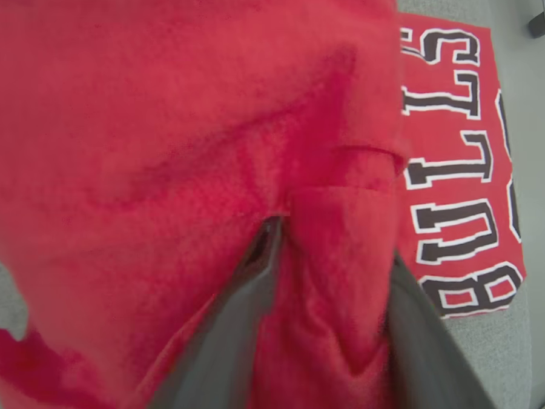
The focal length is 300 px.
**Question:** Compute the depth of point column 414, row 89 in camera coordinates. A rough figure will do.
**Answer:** Around 12 cm

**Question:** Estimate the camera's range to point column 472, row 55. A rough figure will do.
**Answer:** Around 13 cm

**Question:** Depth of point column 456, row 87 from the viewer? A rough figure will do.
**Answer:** Around 12 cm

